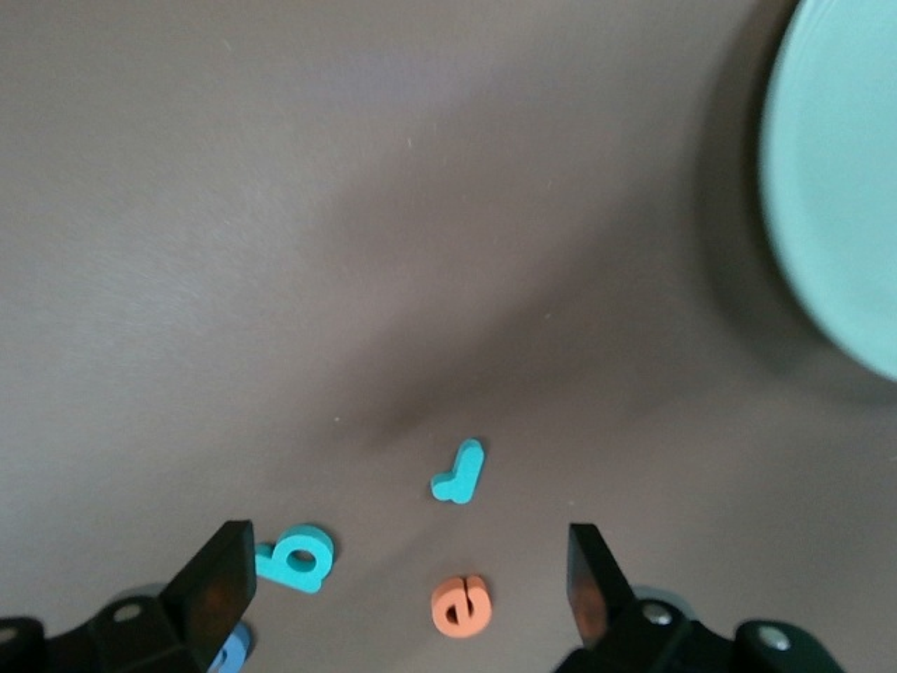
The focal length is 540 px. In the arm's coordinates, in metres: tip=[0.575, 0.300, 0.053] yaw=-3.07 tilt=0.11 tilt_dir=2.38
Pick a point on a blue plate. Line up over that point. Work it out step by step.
Blue plate: pixel (830, 115)
Where the gripper would land: (412, 456)
Gap right in the image ≈ 0.160 m
Gap up in the image ≈ 0.132 m
Image right, in the arm's axes = (cos(yaw), sin(yaw)) = (cos(-3.07), sin(-3.07)) = (-0.997, -0.072)
Image up, in the arm's axes = (-sin(yaw), cos(yaw)) = (0.072, -0.997)
Move = gap right × image right + gap up × image up = 0.160 × (-0.997, -0.072) + 0.132 × (0.072, -0.997) = (-0.150, -0.143) m
New position = tip + move = (0.575, 0.300) + (-0.150, -0.143) = (0.425, 0.157) m
Distance to move = √((-0.150)² + (-0.143)²) = 0.207 m
Already lined up (within 0.02 m)? 0.207 ≥ 0.02, so no
